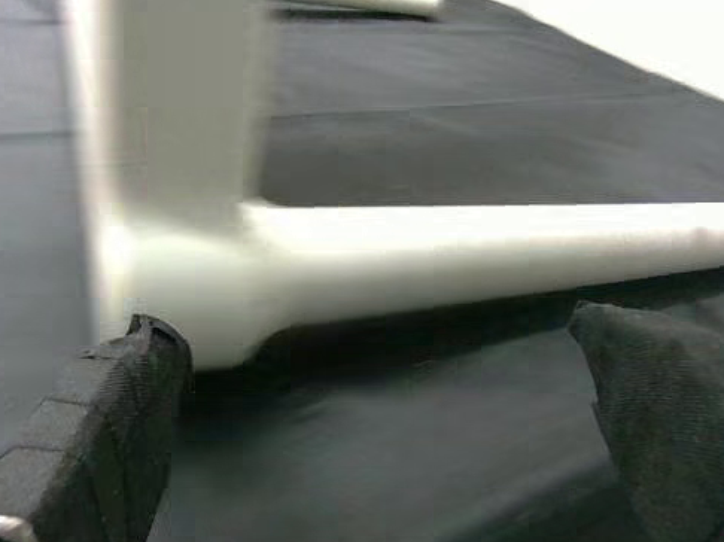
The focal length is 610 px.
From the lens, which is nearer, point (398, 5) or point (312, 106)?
point (312, 106)

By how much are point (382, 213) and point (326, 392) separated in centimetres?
6.1

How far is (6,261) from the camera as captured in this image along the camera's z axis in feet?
0.75

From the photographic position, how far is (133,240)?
137 millimetres

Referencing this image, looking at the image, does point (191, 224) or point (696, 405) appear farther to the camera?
point (191, 224)

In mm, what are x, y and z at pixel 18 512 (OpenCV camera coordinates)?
(-34, 24, 59)

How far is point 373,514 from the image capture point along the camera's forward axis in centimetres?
16.4

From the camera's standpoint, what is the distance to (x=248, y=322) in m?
0.15

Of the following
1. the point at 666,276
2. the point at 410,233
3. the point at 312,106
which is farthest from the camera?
the point at 312,106

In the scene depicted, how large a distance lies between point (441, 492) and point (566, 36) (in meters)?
0.82

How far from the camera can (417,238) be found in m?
0.18

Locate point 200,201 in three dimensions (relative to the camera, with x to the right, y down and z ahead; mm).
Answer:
(-37, -16, 139)

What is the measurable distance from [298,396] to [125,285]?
75 millimetres

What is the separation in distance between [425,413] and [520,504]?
0.04 m

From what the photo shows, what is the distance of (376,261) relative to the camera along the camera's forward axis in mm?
169

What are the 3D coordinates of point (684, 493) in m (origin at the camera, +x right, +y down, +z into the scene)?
(0.041, 0.029, 0.079)

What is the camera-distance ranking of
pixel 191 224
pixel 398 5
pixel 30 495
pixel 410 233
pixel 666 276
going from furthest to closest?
pixel 398 5
pixel 666 276
pixel 410 233
pixel 191 224
pixel 30 495

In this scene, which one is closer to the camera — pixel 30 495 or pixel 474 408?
pixel 30 495

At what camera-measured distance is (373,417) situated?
0.631 feet

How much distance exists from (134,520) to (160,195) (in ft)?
0.25

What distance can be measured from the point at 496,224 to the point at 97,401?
0.482 feet

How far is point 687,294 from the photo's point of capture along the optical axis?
0.26 metres

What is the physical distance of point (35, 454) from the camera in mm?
64
